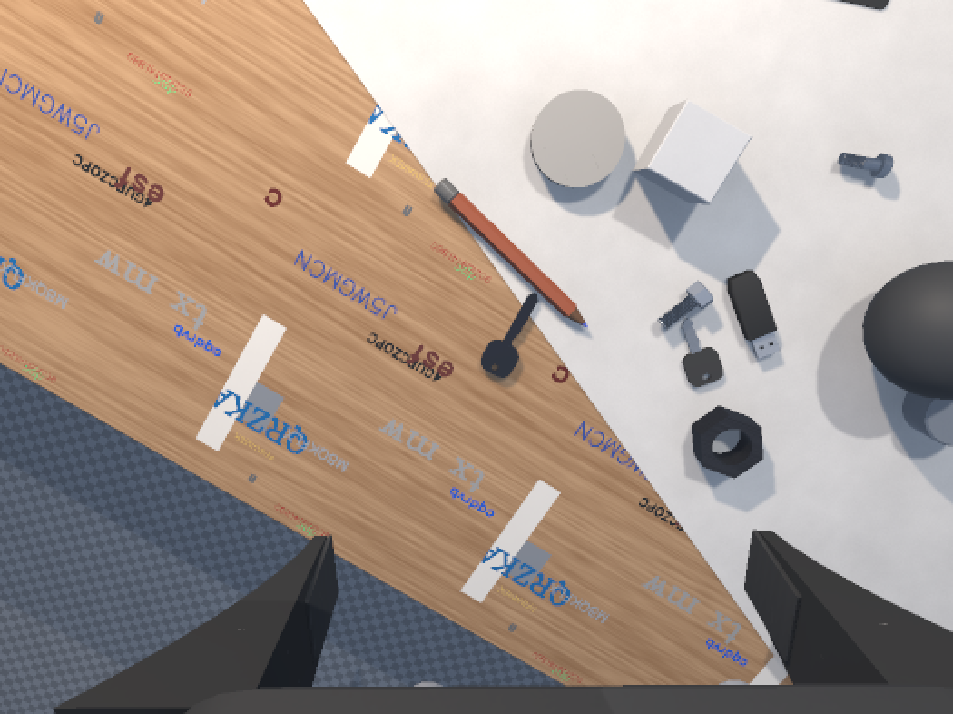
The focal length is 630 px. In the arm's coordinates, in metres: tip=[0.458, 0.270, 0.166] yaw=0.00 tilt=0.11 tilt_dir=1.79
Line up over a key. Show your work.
Key: at (505, 347)
Spot straight below the gripper: (510, 321)
Error right in the image ≈ -0.003 m
Error up in the image ≈ -0.013 m
Image right, in the arm's axes = (cos(yaw), sin(yaw)) = (cos(0.00), sin(0.00)) = (1.000, 0.000)
Image up, in the arm's axes = (-sin(yaw), cos(yaw)) = (0.000, 1.000)
Move = error right * image right + error up * image up = -0.003 * (1.000, 0.000) + (-0.013) * (0.000, 1.000) = (-0.003, -0.013) m
Goal = tip + move = (0.458, 0.270) + (-0.003, -0.013) = (0.455, 0.257) m
Length of the move = sqrt((-0.003)^2 + (-0.013)^2) = 0.013 m
Lined up before moving (within 0.02 m)? 0.013 < 0.02, so yes
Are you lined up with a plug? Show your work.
Plug: at (754, 313)
Spot straight below the gripper: (510, 321)
Error right in the image ≈ 0.128 m
Error up in the image ≈ 0.004 m
Image right, in the arm's axes = (cos(yaw), sin(yaw)) = (cos(0.00), sin(0.00)) = (1.000, 0.000)
Image up, in the arm's axes = (-sin(yaw), cos(yaw)) = (0.000, 1.000)
Move = error right * image right + error up * image up = 0.128 * (1.000, 0.000) + 0.004 * (0.000, 1.000) = (0.128, 0.004) m
Goal = tip + move = (0.458, 0.270) + (0.128, 0.004) = (0.586, 0.274) m
Length of the move = sqrt(0.128^2 + 0.004^2) = 0.128 m
Lined up (within 0.02 m)? 0.128 >= 0.02, so no
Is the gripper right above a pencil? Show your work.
Pencil: at (509, 251)
Spot straight below the gripper: (510, 321)
Error right in the image ≈ 0.000 m
Error up in the image ≈ 0.040 m
Image right, in the arm's axes = (cos(yaw), sin(yaw)) = (cos(0.00), sin(0.00)) = (1.000, 0.000)
Image up, in the arm's axes = (-sin(yaw), cos(yaw)) = (0.000, 1.000)
Move = error right * image right + error up * image up = 0.000 * (1.000, 0.000) + 0.040 * (0.000, 1.000) = (0.000, 0.040) m
Goal = tip + move = (0.458, 0.270) + (0.000, 0.040) = (0.458, 0.310) m
Length of the move = sqrt(0.000^2 + 0.040^2) = 0.040 m
Lined up (within 0.02 m)? 0.040 >= 0.02, so no
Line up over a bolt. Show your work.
Bolt: at (687, 304)
Spot straight below the gripper: (510, 321)
Error right in the image ≈ 0.093 m
Error up in the image ≈ 0.010 m
Image right, in the arm's axes = (cos(yaw), sin(yaw)) = (cos(0.00), sin(0.00)) = (1.000, 0.000)
Image up, in the arm's axes = (-sin(yaw), cos(yaw)) = (0.000, 1.000)
Move = error right * image right + error up * image up = 0.093 * (1.000, 0.000) + 0.010 * (0.000, 1.000) = (0.093, 0.010) m
Goal = tip + move = (0.458, 0.270) + (0.093, 0.010) = (0.551, 0.280) m
Length of the move = sqrt(0.093^2 + 0.010^2) = 0.094 m
Lined up before moving (within 0.02 m)? 0.094 >= 0.02, so no
